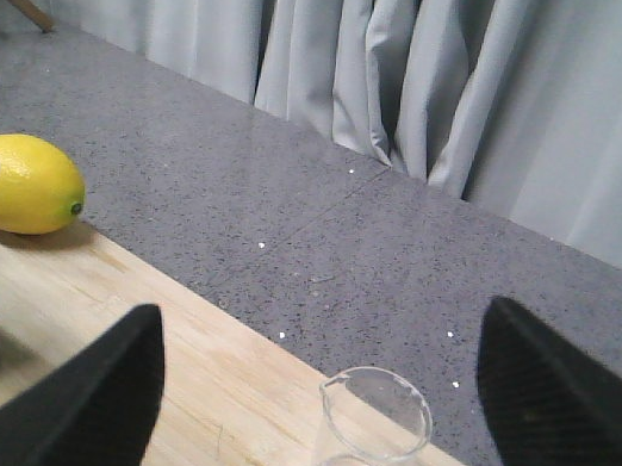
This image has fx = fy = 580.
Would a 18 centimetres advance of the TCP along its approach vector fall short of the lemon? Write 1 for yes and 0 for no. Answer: 1
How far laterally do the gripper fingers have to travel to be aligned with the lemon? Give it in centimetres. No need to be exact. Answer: left: 18 centimetres
